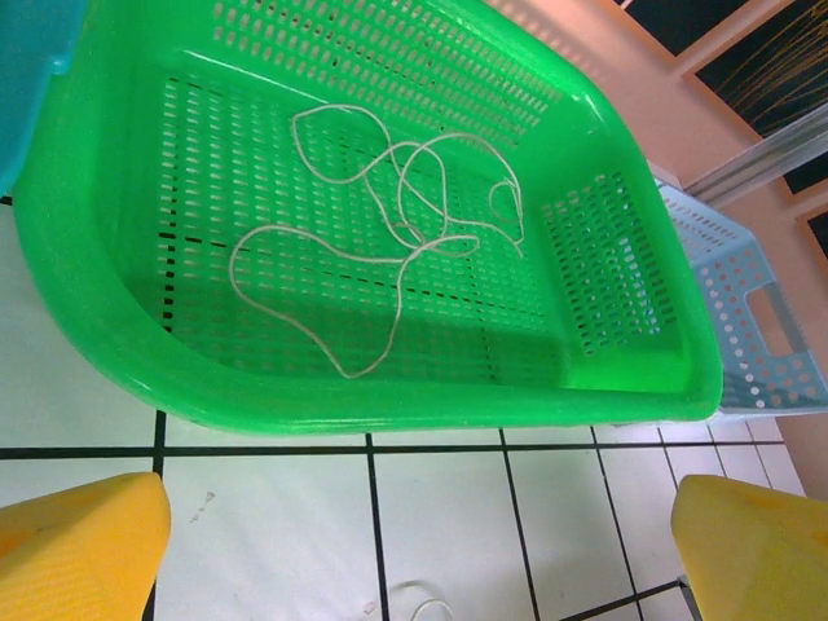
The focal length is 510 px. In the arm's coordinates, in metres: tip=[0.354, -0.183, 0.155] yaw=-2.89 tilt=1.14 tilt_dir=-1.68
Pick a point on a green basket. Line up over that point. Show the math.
Green basket: pixel (164, 155)
Spot straight below the gripper: (181, 561)
Error right in the image ≈ -0.053 m
Error up in the image ≈ 0.175 m
Image right, in the arm's axes = (cos(yaw), sin(yaw)) = (cos(-2.89), sin(-2.89)) = (-0.969, -0.249)
Image up, in the arm's axes = (-sin(yaw), cos(yaw)) = (0.249, -0.969)
Move = error right * image right + error up * image up = -0.053 * (-0.969, -0.249) + 0.175 * (0.249, -0.969) = (0.095, -0.156) m
New position = tip + move = (0.354, -0.183) + (0.095, -0.156) = (0.449, -0.339) m
Length of the move = sqrt(0.095^2 + (-0.156)^2) = 0.183 m
Already lined up (within 0.02 m)? 0.183 >= 0.02, so no
